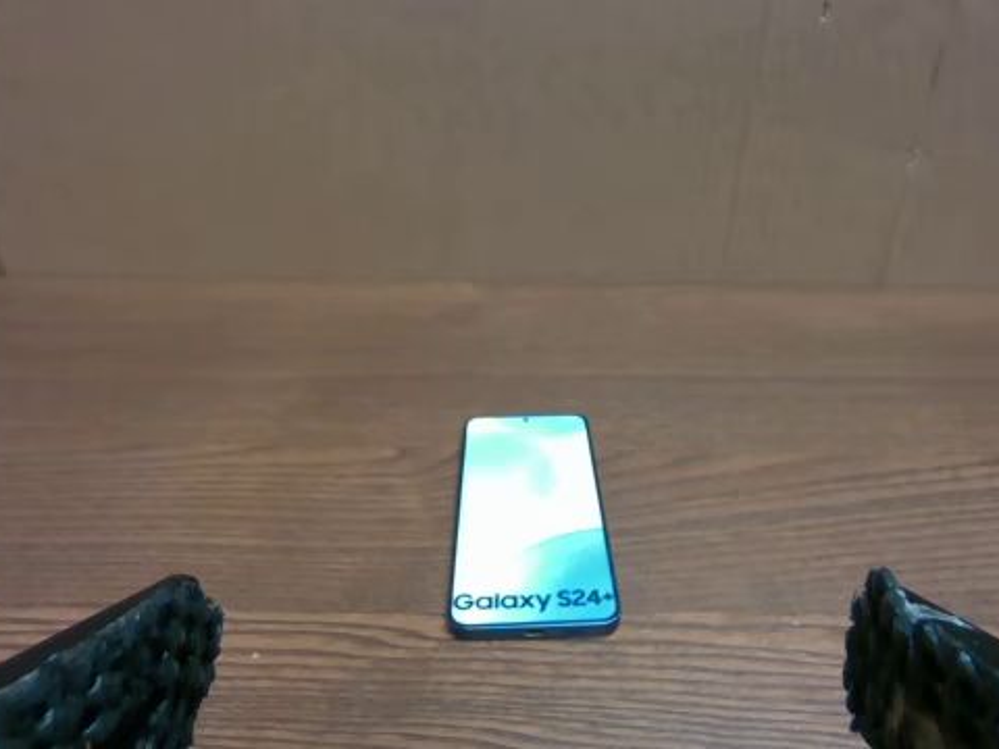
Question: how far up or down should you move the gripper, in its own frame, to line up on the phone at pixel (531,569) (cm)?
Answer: down: 14.3 cm

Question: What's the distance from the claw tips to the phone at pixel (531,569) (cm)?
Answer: 22.1 cm

